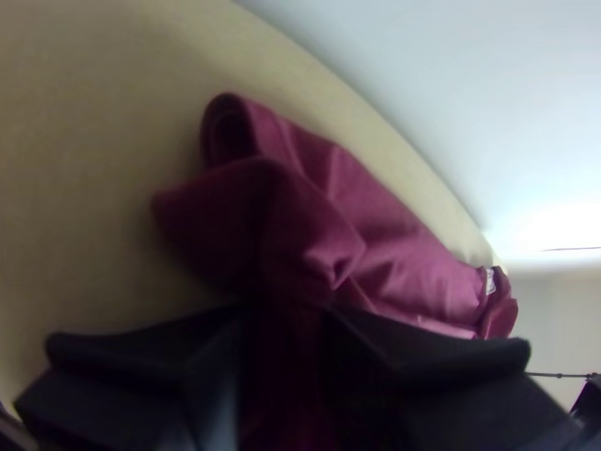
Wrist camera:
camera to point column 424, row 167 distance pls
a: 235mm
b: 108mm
a
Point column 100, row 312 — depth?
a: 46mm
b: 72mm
b
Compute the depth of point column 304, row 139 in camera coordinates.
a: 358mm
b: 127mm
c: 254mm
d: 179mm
b
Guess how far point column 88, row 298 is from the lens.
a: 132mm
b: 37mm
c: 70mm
c
